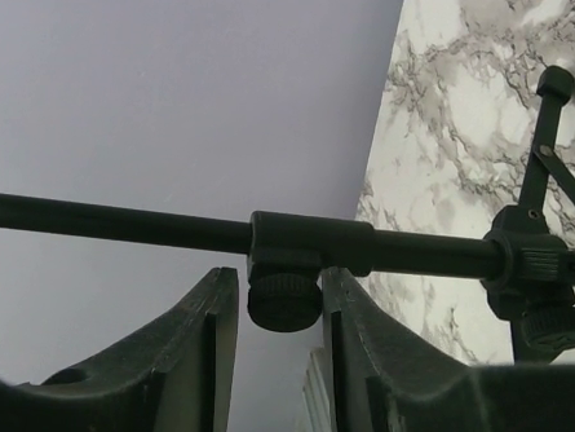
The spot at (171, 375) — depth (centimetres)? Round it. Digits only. 7
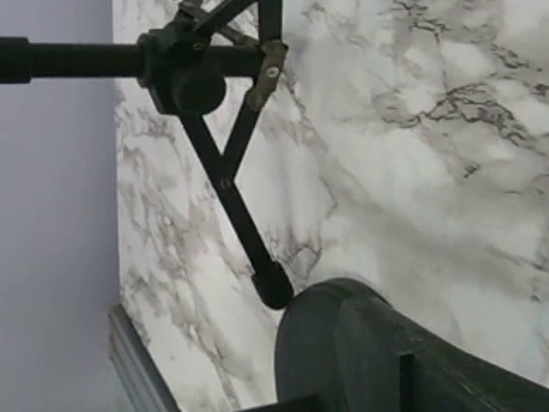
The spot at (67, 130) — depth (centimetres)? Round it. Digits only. 67
